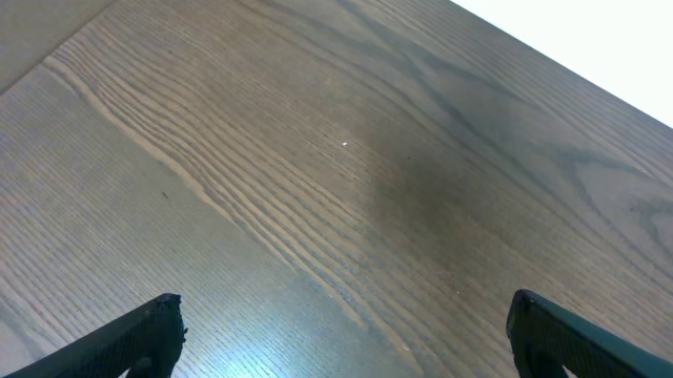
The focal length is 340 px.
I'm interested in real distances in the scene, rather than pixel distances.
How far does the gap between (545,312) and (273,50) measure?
0.37 meters

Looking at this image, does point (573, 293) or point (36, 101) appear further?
point (36, 101)

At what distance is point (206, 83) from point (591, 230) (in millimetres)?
419

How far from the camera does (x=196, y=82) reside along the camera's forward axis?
1.211ft

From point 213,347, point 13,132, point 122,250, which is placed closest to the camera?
point 213,347

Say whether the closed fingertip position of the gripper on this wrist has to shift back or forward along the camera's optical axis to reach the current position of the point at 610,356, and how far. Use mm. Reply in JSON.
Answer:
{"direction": "back", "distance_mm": 34}

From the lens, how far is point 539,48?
38.1 centimetres

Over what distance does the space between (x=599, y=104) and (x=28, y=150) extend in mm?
602

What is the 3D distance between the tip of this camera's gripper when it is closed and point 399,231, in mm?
237

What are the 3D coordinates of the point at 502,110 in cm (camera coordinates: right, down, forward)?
(17.3, -8.4, 36.1)

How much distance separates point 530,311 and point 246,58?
373 mm

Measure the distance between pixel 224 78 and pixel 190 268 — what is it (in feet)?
0.67

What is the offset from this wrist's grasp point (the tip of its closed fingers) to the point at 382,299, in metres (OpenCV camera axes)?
(0.040, 0.066, 0.213)

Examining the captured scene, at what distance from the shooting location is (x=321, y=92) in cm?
36.6

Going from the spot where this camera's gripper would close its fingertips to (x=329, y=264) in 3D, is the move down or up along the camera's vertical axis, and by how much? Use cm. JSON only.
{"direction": "down", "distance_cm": 3.5}

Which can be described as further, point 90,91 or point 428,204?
point 90,91

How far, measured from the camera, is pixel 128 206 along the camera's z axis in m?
0.33

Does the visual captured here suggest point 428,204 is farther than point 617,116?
No

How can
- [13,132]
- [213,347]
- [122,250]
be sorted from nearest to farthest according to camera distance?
[213,347] → [122,250] → [13,132]

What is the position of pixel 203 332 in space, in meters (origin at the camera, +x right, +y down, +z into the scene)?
(-0.120, 0.127, 0.301)

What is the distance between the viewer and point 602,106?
363mm

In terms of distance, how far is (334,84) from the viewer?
14.51 inches

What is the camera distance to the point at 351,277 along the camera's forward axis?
313 mm

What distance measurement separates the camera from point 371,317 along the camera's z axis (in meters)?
0.30

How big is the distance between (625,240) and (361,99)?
0.29 meters

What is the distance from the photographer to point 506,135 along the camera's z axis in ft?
1.16

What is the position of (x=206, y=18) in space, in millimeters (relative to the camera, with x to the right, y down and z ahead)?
(-153, -199, 393)
